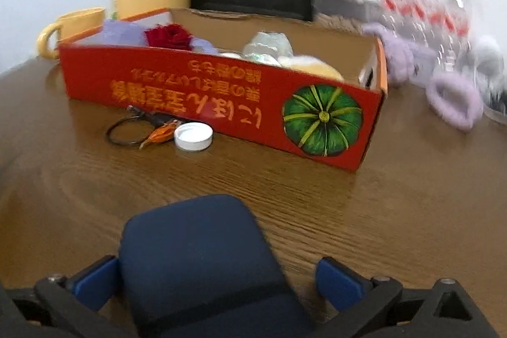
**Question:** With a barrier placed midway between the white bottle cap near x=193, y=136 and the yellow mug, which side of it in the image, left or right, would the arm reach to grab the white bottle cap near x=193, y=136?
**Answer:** Right.

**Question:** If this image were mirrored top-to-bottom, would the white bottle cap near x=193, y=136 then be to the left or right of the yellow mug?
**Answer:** Right.

